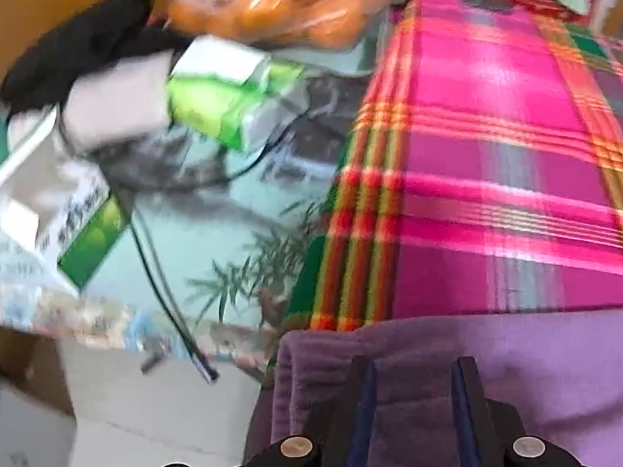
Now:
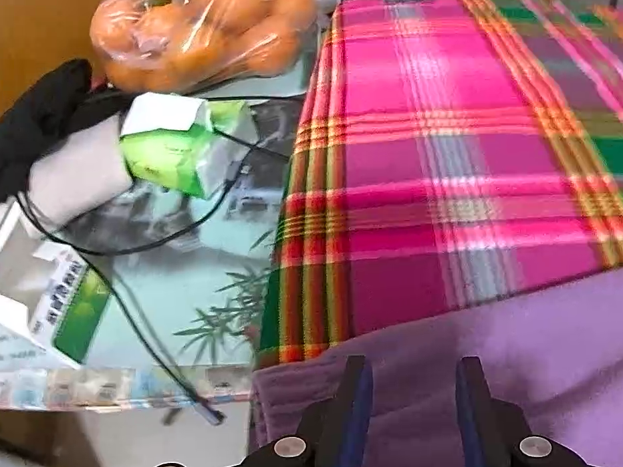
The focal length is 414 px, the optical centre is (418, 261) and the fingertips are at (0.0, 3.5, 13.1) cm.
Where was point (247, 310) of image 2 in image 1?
[264, 274]
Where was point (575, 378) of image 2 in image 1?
[597, 401]
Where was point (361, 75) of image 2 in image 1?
[433, 69]
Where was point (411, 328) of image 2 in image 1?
[452, 321]
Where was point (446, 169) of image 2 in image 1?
[503, 176]
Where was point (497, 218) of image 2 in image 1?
[547, 234]
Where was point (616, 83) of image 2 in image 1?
out of view
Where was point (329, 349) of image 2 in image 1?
[364, 327]
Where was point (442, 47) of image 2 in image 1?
[513, 60]
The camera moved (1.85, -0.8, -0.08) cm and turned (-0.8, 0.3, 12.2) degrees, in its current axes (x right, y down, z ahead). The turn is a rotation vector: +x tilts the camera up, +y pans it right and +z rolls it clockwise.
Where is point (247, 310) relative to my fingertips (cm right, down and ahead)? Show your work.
In image 1: (264, 274)
Lens distortion: too large to triangulate
Depth ≈ 30.4 cm
Right of the camera ≈ -13.4 cm
Down from the camera ≈ 3.8 cm
From the fingertips = (right, down, depth) - fingertips = (-13.4, 3.8, 30.4) - (0.0, 3.5, 13.1) = (-13.4, 0.3, 17.3) cm
Between the fingers? no
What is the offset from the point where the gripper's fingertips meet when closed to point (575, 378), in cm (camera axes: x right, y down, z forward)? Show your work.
In image 1: (597, 401)
Lens distortion: too large to triangulate
Depth ≈ 14.8 cm
Right of the camera ≈ 6.1 cm
Down from the camera ≈ 4.5 cm
From the fingertips = (right, down, depth) - fingertips = (6.1, 4.5, 14.8) - (0.0, 3.5, 13.1) = (6.1, 1.0, 1.7) cm
Between the fingers? no
